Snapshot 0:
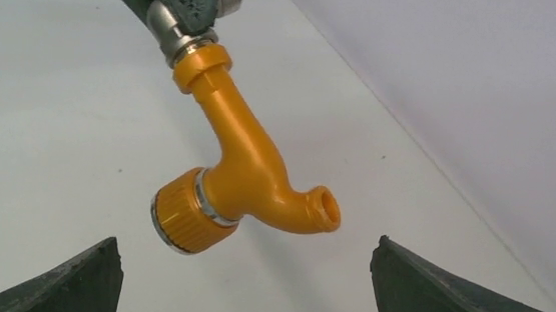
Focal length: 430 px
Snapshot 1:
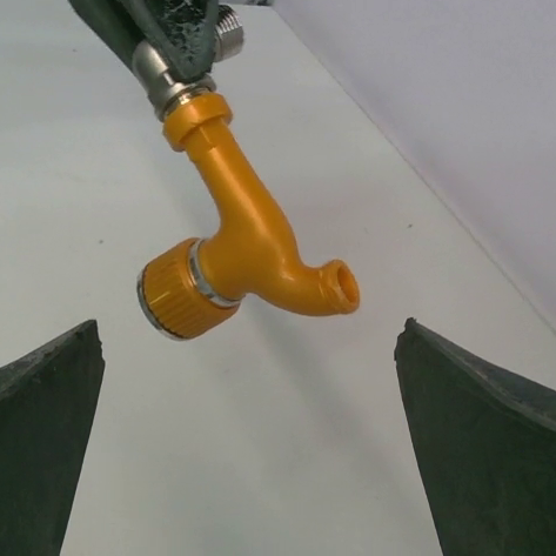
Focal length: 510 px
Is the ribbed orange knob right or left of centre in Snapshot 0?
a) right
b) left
b)
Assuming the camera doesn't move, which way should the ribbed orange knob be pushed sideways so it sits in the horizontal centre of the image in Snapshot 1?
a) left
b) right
b)
